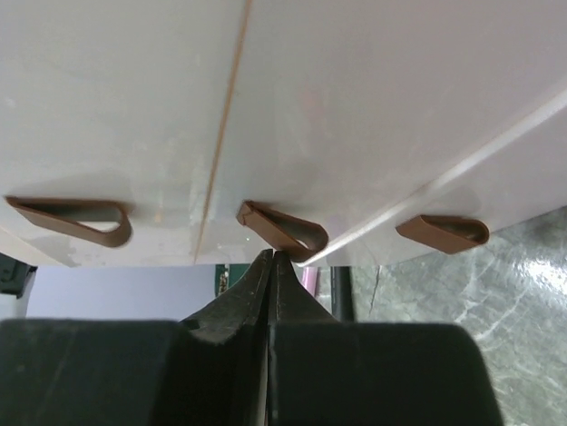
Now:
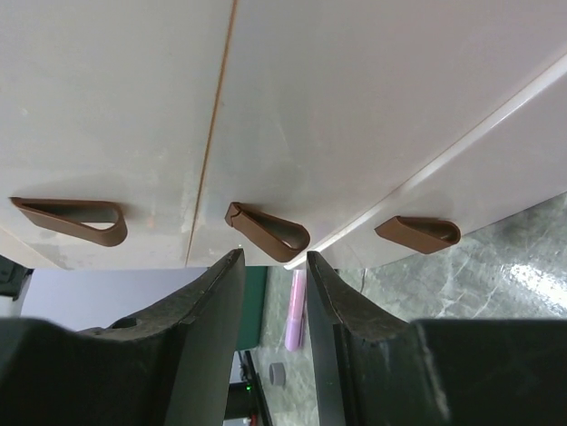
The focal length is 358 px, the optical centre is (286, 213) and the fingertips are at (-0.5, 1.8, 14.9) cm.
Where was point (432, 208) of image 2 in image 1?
[458, 206]
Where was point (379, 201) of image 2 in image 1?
[403, 199]
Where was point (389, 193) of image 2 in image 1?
[414, 191]
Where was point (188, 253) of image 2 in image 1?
[197, 250]
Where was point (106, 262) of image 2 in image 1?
[110, 258]
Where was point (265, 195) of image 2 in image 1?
[278, 193]
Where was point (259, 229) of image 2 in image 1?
[274, 228]
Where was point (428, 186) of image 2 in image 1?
[456, 184]
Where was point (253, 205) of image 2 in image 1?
[265, 203]
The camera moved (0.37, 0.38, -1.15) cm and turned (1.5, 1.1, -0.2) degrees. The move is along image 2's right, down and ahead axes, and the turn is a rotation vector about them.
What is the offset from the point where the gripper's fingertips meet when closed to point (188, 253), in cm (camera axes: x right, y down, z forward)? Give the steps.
In image 1: (197, 250)
Lens distortion: small
Corrected for the turn = (197, 250) rotated by (-1.5, -1.1, 0.2) degrees = (189, 259)
Shift in y = 259 - 253 = 6 px, too small to triangulate
Depth by eye ≈ 20.7 cm
Right of the camera = (x - centre x) · depth / focal length = (188 - 286) · 20.7 / 358 = -5.7 cm
Down from the camera = (y - centre y) · depth / focal length = (253 - 213) · 20.7 / 358 = 2.3 cm
Offset = (right, down, depth) - fingertips = (-5.7, 2.3, 20.7) - (-0.5, 1.8, 14.9) = (-5.2, 0.5, 5.8) cm
Would the fingertips close on that exact spot? no
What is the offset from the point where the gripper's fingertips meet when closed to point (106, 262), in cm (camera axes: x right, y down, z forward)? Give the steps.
In image 1: (110, 258)
Lens distortion: small
Corrected for the turn = (110, 258) rotated by (-1.5, -1.1, 0.2) degrees = (101, 267)
Shift in x = 101 - 106 = -5 px, too small to triangulate
Depth by eye ≈ 21.4 cm
Right of the camera = (x - centre x) · depth / focal length = (106 - 286) · 21.4 / 358 = -10.8 cm
Down from the camera = (y - centre y) · depth / focal length = (262 - 213) · 21.4 / 358 = 2.9 cm
Offset = (right, down, depth) - fingertips = (-10.8, 2.9, 21.4) - (-0.5, 1.8, 14.9) = (-10.3, 1.1, 6.5) cm
Would the fingertips close on that exact spot? no
